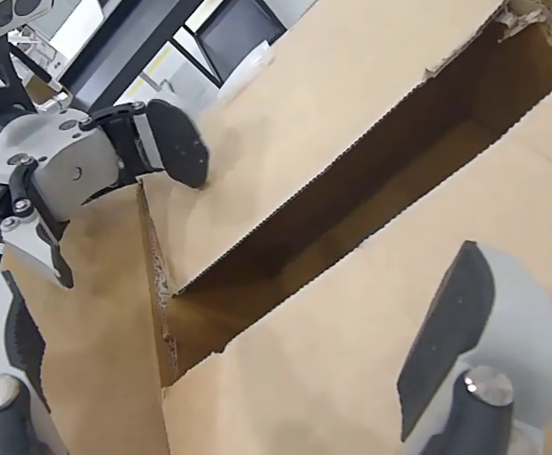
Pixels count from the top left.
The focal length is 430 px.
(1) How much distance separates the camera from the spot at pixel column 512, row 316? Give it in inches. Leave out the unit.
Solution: 3.0
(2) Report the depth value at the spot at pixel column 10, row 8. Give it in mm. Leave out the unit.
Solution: 211
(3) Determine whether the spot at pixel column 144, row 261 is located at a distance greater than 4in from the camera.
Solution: yep
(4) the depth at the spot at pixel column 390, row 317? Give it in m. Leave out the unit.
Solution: 0.148
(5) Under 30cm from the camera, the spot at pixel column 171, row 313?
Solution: yep
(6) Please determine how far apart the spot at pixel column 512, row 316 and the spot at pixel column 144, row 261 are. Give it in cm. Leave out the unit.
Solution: 22.0
